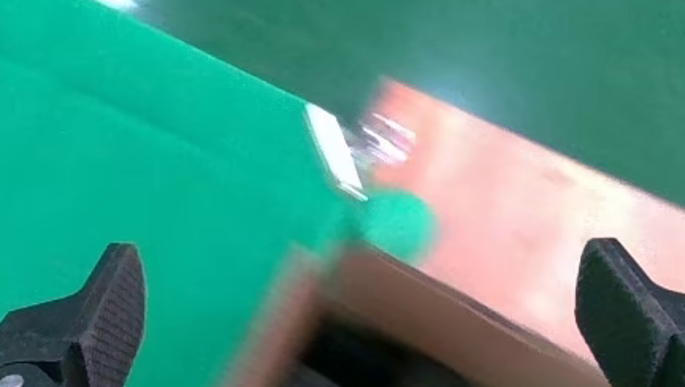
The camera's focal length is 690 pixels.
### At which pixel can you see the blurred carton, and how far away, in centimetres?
<562, 230>, 51 cm

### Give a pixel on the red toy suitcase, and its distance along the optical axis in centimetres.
This photo doesn't show any red toy suitcase.

